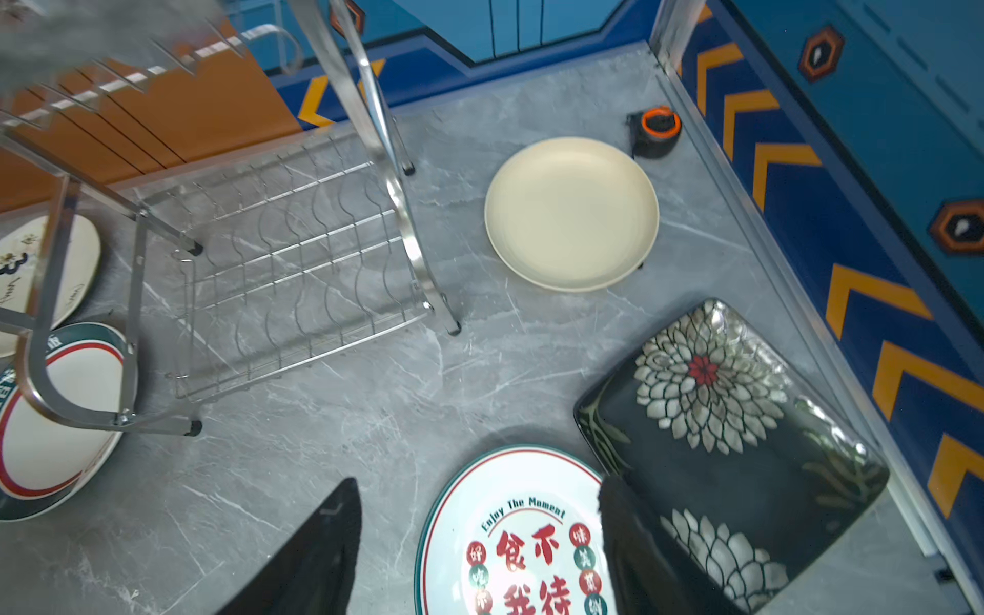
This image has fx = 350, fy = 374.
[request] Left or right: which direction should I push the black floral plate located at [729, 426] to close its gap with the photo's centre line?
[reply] Left
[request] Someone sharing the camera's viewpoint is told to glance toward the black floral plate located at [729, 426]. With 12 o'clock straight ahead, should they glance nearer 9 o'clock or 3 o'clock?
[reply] 3 o'clock
